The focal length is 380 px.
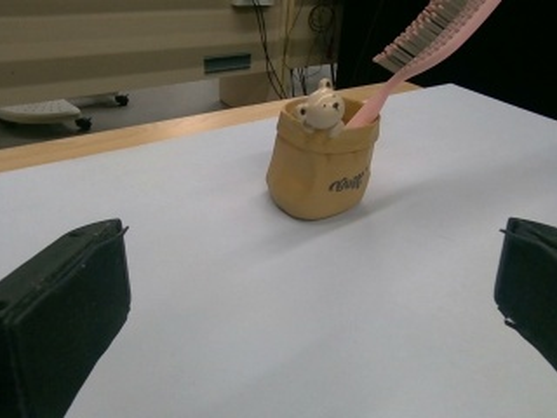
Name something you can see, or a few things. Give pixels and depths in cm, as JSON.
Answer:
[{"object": "pink brush", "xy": [427, 39], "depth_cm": 25.1}, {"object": "small tan bag-shaped holder", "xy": [321, 169], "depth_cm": 27.6}]

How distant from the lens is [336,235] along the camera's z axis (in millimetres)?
291

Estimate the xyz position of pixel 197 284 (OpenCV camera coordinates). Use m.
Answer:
(-0.052, 0.048, 0.240)

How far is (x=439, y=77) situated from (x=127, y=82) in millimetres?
1187

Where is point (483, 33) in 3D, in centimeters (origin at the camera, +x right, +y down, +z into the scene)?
(69.2, -59.2, 128.0)

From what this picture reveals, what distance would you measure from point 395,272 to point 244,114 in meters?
0.339

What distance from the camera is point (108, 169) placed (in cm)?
34.6

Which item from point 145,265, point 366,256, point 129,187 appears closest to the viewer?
point 145,265

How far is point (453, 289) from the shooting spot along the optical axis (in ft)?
0.828

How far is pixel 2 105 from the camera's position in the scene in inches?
46.57

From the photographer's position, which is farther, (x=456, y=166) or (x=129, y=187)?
(x=456, y=166)

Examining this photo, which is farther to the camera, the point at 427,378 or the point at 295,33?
the point at 295,33

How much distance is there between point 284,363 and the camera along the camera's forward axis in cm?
20.0

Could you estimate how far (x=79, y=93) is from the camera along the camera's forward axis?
1294 millimetres

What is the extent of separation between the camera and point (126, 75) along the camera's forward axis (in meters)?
1.353

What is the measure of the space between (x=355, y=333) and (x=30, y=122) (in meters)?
1.931

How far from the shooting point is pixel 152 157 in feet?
1.215

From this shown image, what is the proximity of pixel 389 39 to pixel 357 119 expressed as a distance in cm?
137.4
